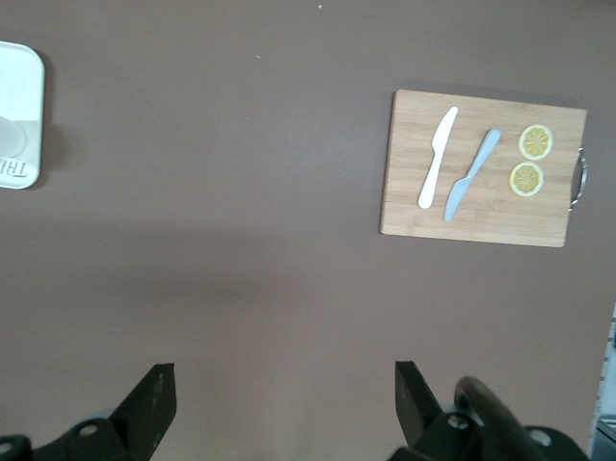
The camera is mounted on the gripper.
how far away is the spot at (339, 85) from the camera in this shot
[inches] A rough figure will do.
Approximately 24 in.
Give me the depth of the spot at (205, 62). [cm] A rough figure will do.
It's roughly 60 cm from the lens.
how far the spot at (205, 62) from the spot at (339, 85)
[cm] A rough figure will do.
Estimated: 22 cm.
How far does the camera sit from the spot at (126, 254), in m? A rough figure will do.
About 0.62 m from the camera.
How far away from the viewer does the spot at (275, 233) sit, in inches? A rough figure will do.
The depth is 25 in.
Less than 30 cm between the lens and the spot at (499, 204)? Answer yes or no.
no
